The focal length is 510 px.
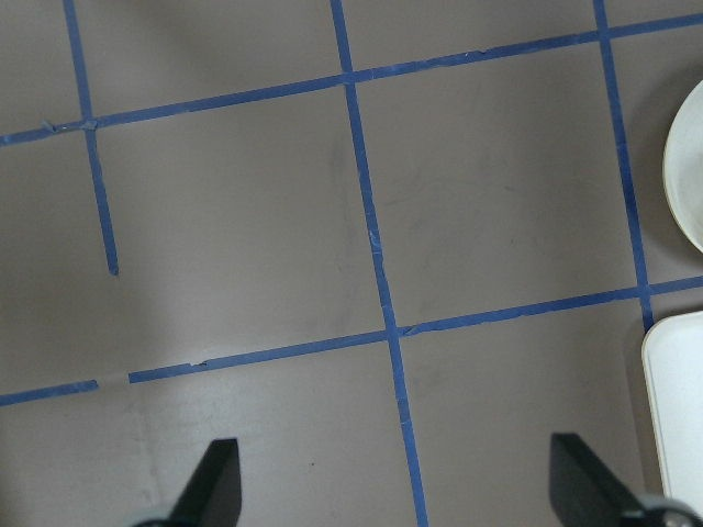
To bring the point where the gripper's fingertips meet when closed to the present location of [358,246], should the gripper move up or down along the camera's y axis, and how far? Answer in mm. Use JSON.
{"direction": "up", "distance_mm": 73}

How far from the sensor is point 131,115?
0.469 metres

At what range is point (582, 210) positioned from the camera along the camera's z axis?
1.541 feet

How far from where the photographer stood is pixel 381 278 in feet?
1.554

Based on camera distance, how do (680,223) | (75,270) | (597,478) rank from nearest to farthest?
1. (597,478)
2. (680,223)
3. (75,270)

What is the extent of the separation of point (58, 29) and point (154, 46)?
90mm

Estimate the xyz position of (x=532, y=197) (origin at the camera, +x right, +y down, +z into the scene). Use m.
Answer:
(0.164, -0.061, 0.469)

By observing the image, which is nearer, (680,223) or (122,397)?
(680,223)

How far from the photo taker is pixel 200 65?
466 mm

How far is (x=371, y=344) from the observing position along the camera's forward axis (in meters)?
0.476

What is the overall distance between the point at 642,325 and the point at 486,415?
0.167 m

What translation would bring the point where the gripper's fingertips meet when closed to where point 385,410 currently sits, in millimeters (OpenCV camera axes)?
(17, 80, 319)

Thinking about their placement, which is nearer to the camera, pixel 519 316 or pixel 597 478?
pixel 597 478

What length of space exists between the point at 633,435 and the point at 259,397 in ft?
1.156

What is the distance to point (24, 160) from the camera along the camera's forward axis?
471mm

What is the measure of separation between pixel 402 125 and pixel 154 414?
0.355 metres

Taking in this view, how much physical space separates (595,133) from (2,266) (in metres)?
0.563

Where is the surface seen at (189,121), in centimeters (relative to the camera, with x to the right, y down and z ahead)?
(-15.1, -13.1, 46.8)

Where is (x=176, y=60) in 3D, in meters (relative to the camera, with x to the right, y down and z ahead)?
(-0.162, -0.185, 0.466)

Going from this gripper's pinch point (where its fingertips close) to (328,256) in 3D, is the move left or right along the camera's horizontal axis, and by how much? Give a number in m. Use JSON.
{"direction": "left", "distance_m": 0.035}

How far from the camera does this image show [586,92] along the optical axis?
0.465 metres

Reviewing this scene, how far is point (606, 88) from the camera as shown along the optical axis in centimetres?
46.5

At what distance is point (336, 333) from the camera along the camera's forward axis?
47.6 centimetres

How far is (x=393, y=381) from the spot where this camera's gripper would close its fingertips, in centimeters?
32.3

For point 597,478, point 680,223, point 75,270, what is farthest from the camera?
point 75,270

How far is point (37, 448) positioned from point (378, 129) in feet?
1.445

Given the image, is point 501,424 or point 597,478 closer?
point 597,478
